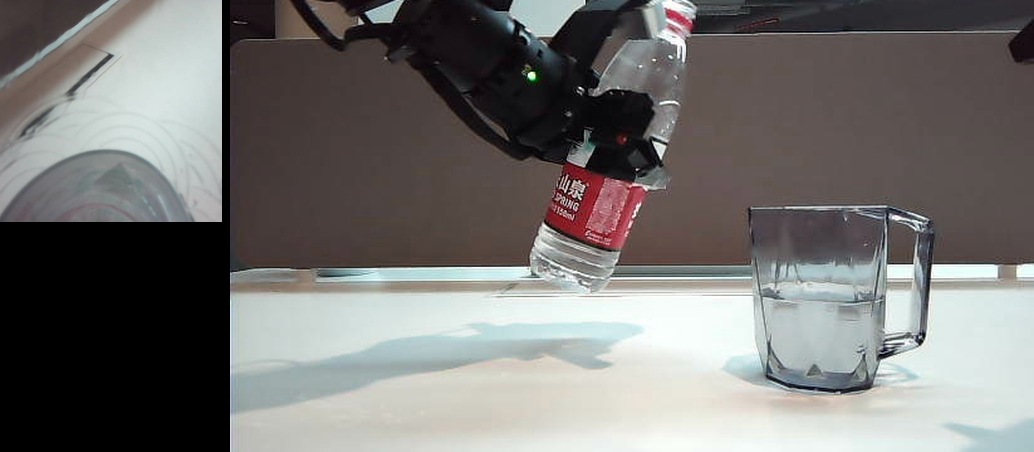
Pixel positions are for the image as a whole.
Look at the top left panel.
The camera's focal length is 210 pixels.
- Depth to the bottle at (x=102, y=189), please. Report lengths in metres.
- 0.245 metres
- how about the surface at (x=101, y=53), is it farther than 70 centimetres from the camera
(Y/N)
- N
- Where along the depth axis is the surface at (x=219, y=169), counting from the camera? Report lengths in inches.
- 8.5 inches
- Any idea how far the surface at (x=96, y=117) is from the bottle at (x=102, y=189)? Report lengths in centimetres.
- 10.2 centimetres
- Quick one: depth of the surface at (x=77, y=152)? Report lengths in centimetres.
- 27.7 centimetres
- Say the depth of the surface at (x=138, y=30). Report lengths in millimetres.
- 416 millimetres
